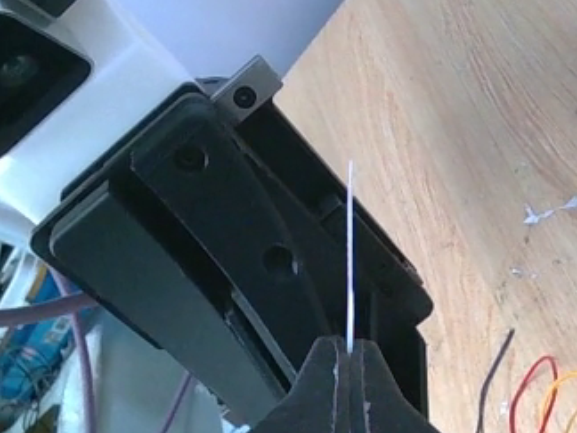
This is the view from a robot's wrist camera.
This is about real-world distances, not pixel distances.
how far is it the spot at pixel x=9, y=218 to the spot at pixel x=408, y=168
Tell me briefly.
Roughly 10.7 inches in a straight line.
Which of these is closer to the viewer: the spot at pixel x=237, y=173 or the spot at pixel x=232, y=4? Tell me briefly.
I'd say the spot at pixel x=237, y=173.
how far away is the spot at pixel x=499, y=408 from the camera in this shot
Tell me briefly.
Its depth is about 14.5 inches.
